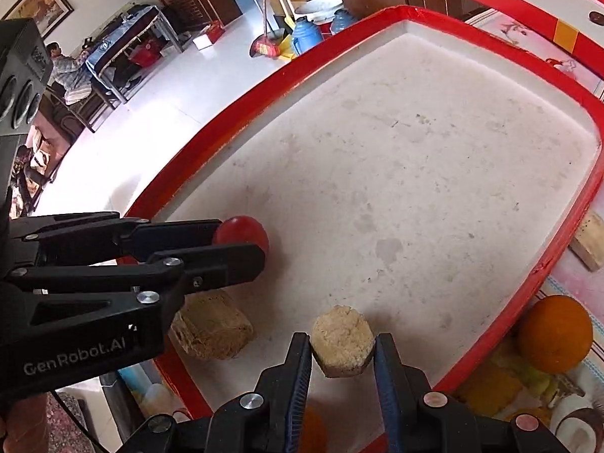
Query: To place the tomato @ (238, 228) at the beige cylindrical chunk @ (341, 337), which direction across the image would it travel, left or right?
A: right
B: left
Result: A: right
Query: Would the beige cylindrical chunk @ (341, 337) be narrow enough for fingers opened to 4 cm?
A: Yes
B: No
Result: A: Yes
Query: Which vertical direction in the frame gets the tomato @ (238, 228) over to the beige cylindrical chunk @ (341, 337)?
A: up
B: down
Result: B: down
